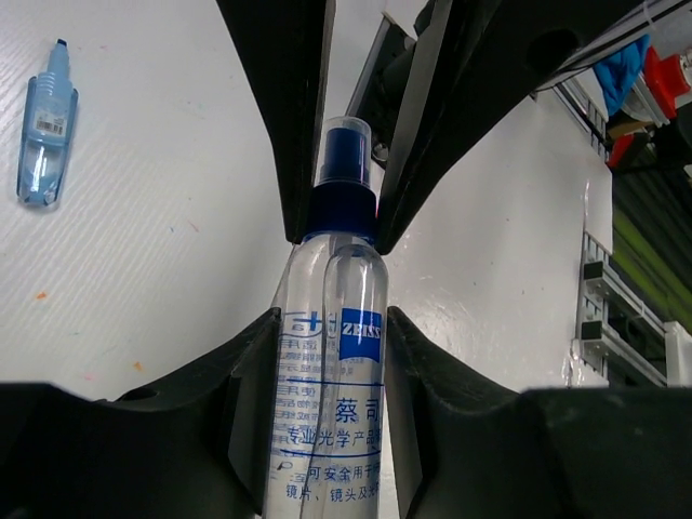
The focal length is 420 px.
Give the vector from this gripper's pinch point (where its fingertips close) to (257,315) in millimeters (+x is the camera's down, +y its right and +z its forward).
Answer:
(23, -67, 188)

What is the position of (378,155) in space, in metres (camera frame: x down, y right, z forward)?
(-0.117, 0.032, 0.448)

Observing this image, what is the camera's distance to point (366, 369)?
11.3 cm

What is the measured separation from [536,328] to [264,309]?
42.6 centimetres

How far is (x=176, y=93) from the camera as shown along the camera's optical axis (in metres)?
0.333

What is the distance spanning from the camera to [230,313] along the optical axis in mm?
324

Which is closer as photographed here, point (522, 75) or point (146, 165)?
point (522, 75)

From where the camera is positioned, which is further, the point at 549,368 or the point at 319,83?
the point at 549,368

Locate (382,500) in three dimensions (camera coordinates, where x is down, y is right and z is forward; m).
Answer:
(0.213, 0.030, 0.381)

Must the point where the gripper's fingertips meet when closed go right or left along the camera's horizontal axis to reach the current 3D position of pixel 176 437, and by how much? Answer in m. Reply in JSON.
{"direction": "left", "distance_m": 0.016}

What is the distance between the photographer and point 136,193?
0.981ft

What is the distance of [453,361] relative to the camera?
92 millimetres

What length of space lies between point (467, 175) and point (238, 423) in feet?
1.774

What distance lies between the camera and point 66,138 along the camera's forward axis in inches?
10.58

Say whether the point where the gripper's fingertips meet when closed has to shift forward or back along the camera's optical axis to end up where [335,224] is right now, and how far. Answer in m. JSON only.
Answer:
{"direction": "back", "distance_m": 0.029}

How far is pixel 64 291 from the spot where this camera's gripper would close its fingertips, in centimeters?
20.4

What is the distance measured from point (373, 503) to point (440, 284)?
1.292 feet

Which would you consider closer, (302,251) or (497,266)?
(302,251)

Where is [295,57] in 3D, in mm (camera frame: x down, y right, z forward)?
(-37, -9, 74)

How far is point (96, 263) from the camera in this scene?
0.900 ft

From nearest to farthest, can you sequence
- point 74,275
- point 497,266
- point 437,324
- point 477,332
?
point 74,275, point 437,324, point 477,332, point 497,266

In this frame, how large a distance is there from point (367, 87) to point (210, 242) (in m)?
0.259

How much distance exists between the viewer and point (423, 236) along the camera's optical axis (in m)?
0.487

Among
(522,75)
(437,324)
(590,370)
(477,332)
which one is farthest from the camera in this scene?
(590,370)

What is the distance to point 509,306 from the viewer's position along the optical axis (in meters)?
0.569

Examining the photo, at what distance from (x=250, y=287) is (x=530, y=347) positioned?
1.374ft
